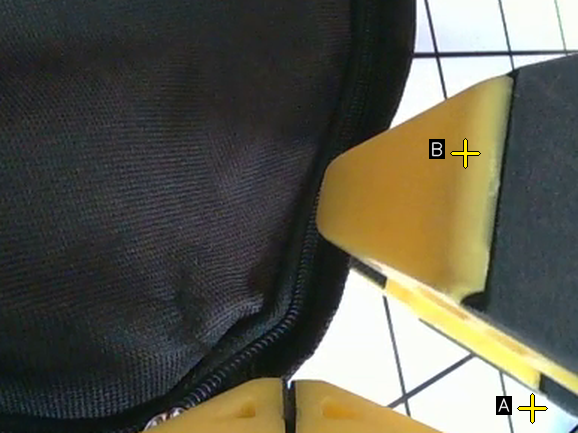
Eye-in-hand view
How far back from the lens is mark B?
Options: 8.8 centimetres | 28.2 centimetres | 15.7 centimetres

8.8 centimetres

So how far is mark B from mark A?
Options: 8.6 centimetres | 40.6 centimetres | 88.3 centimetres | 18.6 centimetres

40.6 centimetres

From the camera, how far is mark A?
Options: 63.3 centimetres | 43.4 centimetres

43.4 centimetres

